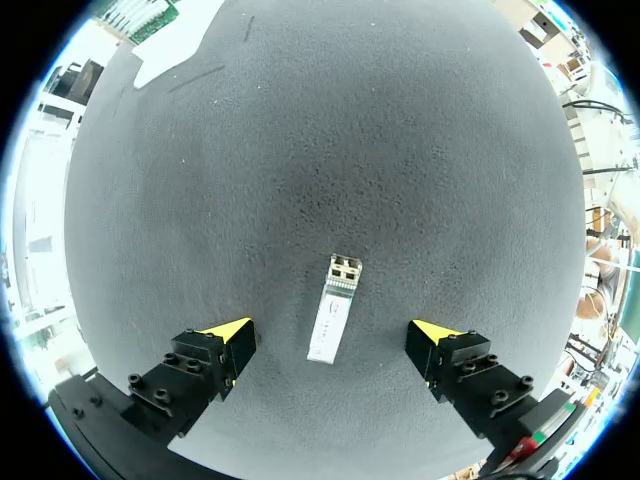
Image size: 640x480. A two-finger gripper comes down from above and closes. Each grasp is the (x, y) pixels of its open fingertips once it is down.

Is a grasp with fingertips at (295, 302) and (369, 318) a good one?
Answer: Yes

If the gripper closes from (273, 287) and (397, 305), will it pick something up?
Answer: Yes

